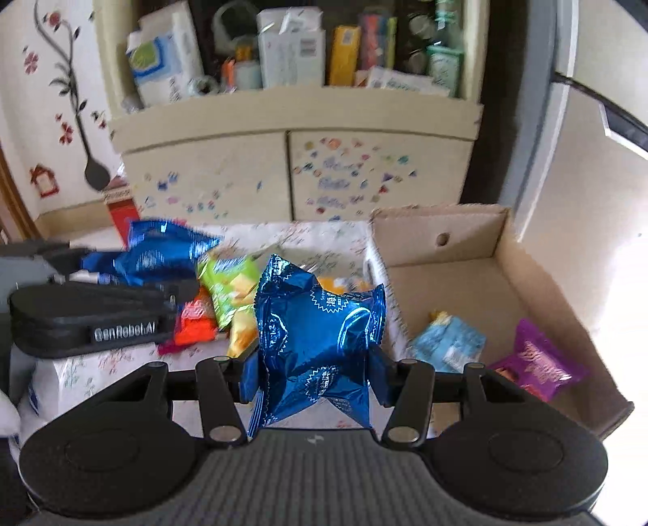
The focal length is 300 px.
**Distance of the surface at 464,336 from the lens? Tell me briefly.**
In camera coordinates, the surface at 464,336 has a depth of 25.9 cm.

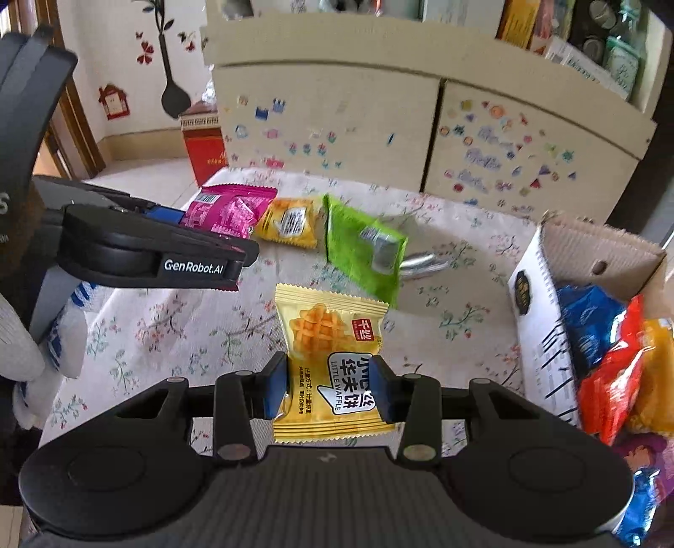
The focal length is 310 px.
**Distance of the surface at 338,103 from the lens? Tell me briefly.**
In camera coordinates, the surface at 338,103 has a depth of 30.2 cm.

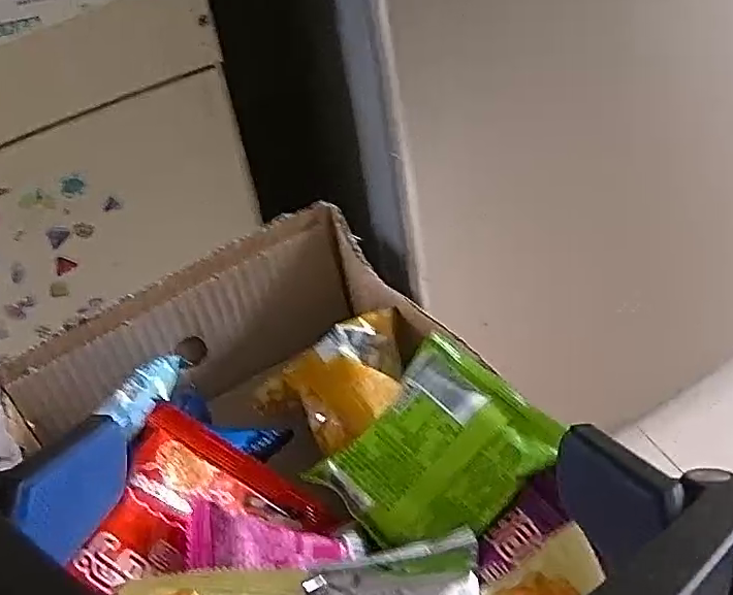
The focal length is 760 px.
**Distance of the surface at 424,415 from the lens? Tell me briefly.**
In camera coordinates, the surface at 424,415 has a depth of 29.6 cm.

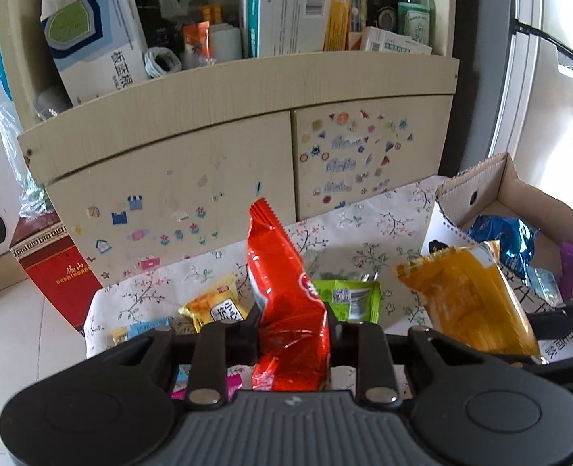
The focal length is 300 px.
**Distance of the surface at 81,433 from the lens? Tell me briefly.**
In camera coordinates, the surface at 81,433 has a depth of 4.0 cm.

